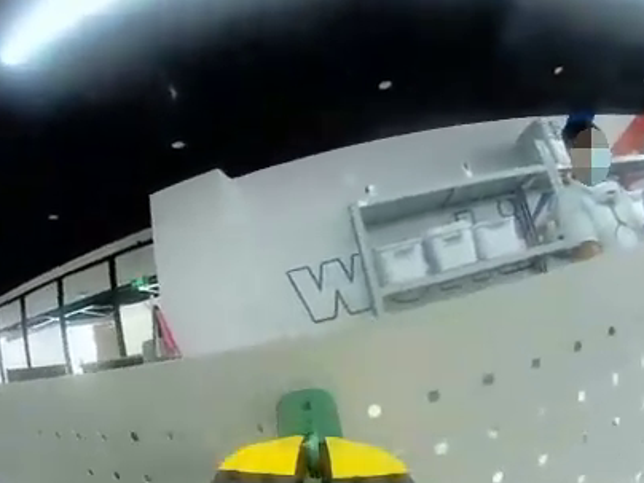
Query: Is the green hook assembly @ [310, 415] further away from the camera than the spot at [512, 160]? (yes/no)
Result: no
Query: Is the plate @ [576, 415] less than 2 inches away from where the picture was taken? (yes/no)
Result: no
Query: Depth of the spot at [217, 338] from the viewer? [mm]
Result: It's about 2485 millimeters away.
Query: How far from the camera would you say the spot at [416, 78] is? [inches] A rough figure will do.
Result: I'd say 87 inches.
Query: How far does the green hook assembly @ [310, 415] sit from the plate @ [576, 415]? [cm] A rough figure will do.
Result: I get 13 centimeters.
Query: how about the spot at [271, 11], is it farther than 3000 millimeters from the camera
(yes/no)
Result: no
